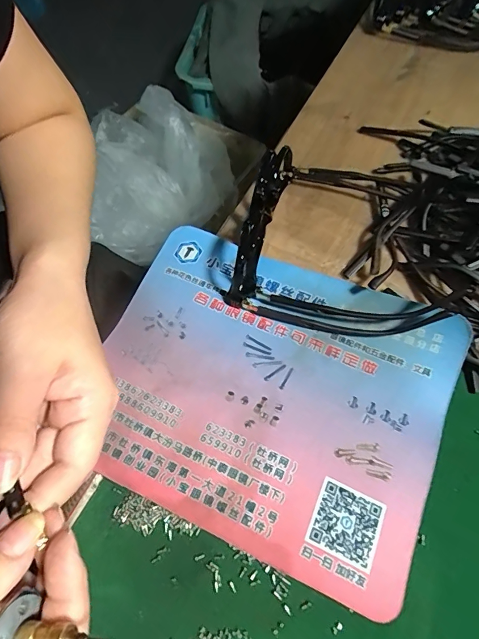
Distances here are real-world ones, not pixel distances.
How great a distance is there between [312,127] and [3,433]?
0.364m

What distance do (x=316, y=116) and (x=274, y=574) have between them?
1.292ft

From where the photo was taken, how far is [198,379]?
0.916ft

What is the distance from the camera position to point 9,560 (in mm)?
154

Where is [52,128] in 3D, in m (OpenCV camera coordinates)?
(-0.137, -0.139, 0.297)

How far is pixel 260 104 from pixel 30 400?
3.352ft

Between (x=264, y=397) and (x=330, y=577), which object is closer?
(x=330, y=577)

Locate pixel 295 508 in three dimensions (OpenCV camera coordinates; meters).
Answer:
(0.034, 0.113, 0.244)

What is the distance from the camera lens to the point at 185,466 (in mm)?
255

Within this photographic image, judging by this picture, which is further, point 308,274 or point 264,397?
point 308,274

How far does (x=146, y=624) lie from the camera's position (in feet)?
0.719

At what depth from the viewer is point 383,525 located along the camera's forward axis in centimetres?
24.1

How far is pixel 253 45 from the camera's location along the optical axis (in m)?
1.120

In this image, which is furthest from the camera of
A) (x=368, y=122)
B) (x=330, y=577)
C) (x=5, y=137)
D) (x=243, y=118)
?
(x=243, y=118)

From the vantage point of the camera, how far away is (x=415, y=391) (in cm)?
27.8

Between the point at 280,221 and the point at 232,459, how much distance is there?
0.202 metres

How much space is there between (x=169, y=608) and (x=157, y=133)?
893 millimetres

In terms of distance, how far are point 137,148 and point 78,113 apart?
62.6 centimetres

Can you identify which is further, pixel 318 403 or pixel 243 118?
pixel 243 118

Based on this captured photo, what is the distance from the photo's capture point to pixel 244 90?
105.1 centimetres

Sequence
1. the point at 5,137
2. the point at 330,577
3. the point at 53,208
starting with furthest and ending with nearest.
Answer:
the point at 5,137 > the point at 53,208 > the point at 330,577

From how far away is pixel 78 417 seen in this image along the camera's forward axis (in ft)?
0.634

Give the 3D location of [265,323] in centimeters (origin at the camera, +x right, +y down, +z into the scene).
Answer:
(2.0, 0.3, 30.2)
